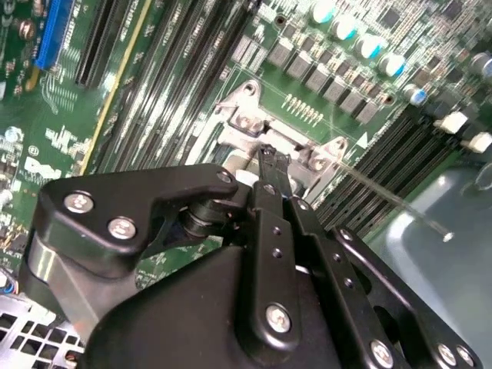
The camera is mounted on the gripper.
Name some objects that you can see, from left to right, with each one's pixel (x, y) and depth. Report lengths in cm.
silver cylindrical capacitor: [12, 134], 15.5 cm
perforated metal grille: [28, 340], 23.6 cm
green motherboard: [87, 86], 13.5 cm
black memory slot: [109, 15], 12.4 cm
black memory slot: [177, 41], 13.4 cm
black memory slot: [205, 40], 13.4 cm
black memory slot: [234, 29], 13.2 cm
silver cylindrical capacitor: [344, 27], 12.6 cm
silver cylindrical capacitor: [368, 46], 12.9 cm
silver cylindrical capacitor: [391, 64], 13.4 cm
black memory slot: [409, 151], 16.2 cm
silver cylindrical capacitor: [416, 95], 14.1 cm
white plastic connector: [453, 122], 13.7 cm
white plastic connector: [480, 144], 14.3 cm
silver cylindrical capacitor: [481, 64], 13.6 cm

